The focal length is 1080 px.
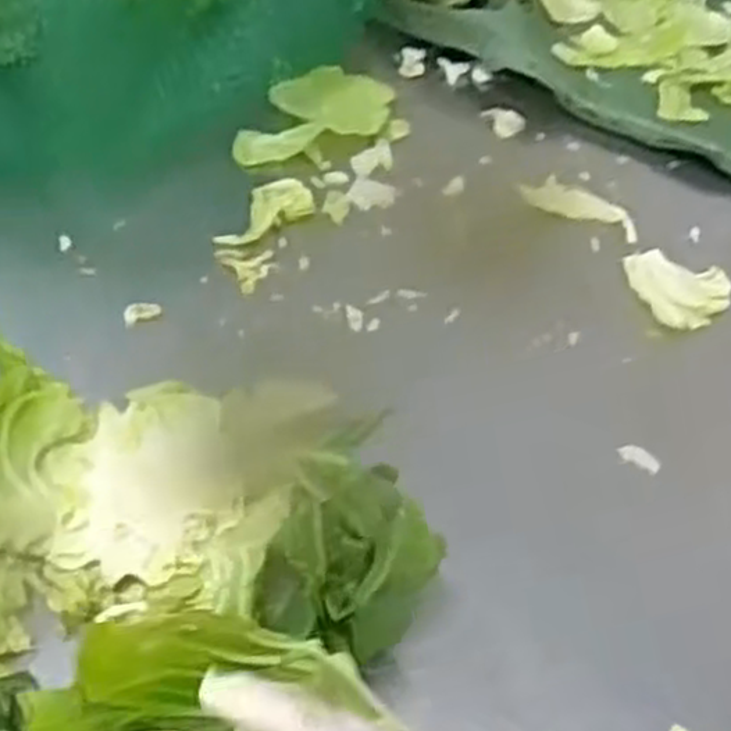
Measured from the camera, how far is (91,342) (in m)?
0.66

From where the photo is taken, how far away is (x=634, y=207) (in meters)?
0.75

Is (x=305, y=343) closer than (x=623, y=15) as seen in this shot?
Yes

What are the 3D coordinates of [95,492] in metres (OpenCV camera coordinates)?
(-0.137, 0.066, 0.545)

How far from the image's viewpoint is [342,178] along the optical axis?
2.463ft

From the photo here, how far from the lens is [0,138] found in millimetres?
713

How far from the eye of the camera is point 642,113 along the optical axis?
79.3cm

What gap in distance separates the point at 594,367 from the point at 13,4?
0.52 metres

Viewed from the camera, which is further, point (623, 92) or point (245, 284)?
point (623, 92)

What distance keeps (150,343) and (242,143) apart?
188 mm

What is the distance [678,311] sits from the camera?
0.67m

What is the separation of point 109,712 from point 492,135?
1.685ft

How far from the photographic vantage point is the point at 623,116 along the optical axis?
0.79 m

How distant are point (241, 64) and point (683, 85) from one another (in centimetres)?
32.5

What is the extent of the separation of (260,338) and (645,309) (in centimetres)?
23.6

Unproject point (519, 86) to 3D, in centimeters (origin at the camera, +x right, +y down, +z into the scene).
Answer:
(11.4, -20.2, 83.4)

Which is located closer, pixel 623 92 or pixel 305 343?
pixel 305 343

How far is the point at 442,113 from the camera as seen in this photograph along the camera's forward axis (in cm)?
81.7

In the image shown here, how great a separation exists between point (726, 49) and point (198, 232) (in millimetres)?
435

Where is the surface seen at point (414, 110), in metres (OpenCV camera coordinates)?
(0.036, -0.182, 0.819)

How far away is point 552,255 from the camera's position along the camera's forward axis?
705 millimetres
